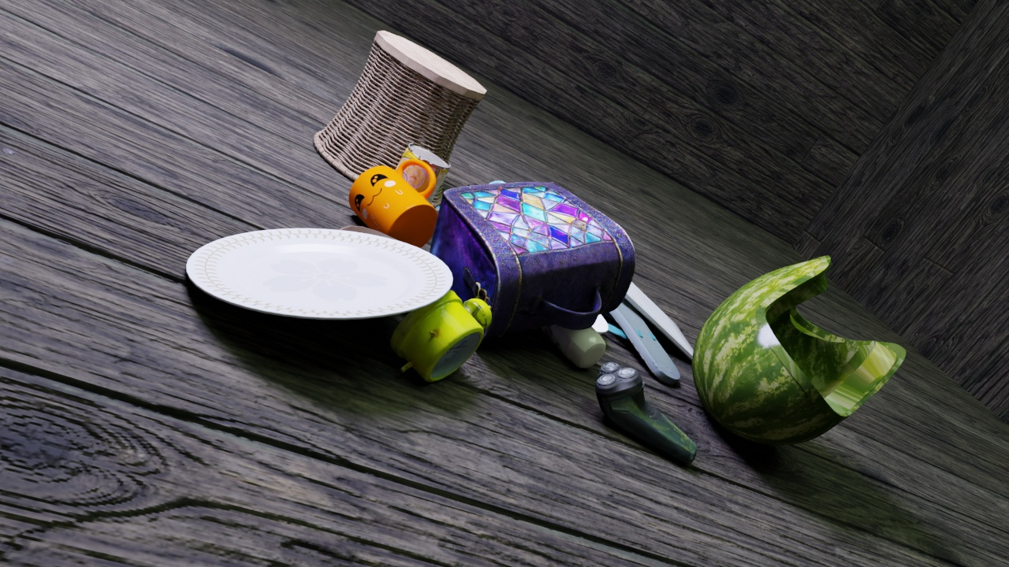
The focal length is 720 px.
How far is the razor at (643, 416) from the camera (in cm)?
82.7
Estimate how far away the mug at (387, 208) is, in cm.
93.9
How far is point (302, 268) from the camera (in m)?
0.680
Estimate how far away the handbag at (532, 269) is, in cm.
87.1
